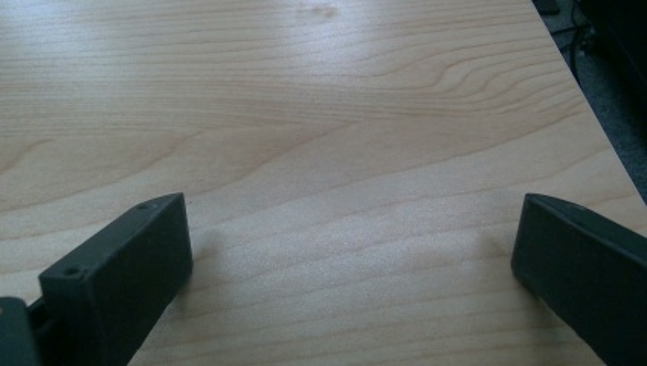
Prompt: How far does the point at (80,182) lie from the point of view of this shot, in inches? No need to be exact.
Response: 4 in

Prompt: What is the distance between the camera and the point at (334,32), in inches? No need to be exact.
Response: 6 in

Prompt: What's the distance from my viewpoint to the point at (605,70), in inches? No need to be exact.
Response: 43 in

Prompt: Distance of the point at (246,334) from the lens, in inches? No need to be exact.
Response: 3 in

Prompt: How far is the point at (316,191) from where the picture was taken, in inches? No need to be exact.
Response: 4 in

